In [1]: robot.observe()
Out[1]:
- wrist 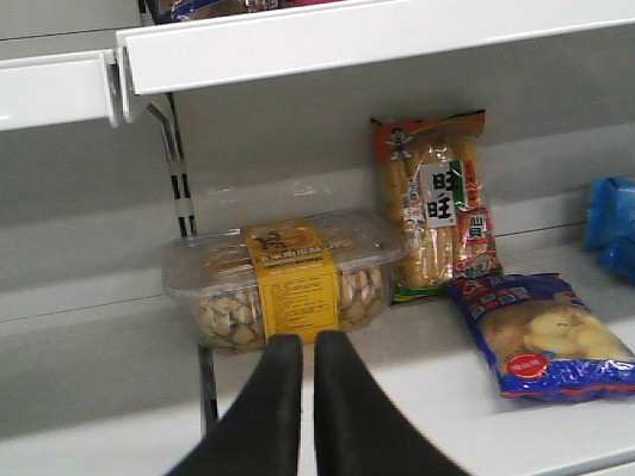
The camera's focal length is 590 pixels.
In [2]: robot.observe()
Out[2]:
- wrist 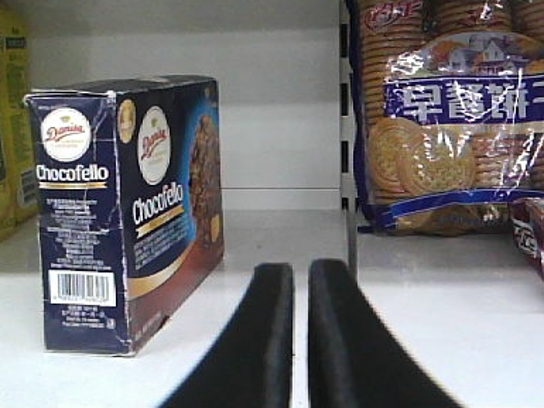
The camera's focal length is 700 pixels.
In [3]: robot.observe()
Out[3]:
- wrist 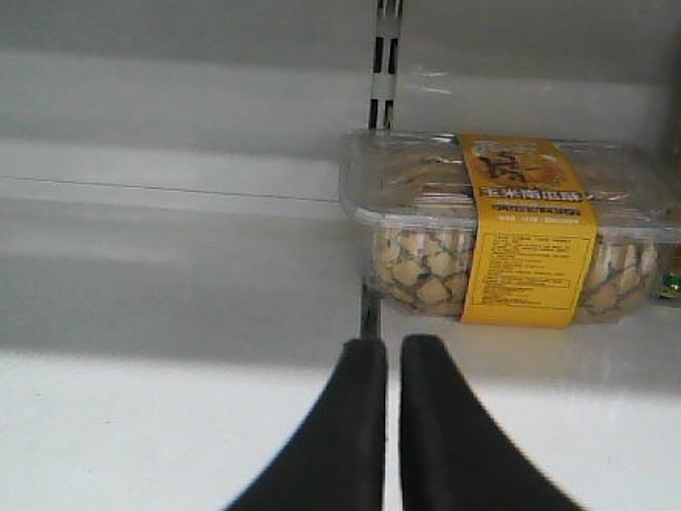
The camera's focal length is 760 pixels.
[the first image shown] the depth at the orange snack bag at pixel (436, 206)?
643mm
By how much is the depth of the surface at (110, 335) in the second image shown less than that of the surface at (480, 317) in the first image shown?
225mm
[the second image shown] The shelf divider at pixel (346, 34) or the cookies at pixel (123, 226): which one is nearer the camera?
the cookies
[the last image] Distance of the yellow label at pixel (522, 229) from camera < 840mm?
yes
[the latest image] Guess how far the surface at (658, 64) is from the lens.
560mm
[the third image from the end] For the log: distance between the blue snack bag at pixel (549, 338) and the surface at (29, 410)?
454mm
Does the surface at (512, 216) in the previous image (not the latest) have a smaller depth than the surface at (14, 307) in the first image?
yes
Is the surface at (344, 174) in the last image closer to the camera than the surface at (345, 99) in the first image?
yes
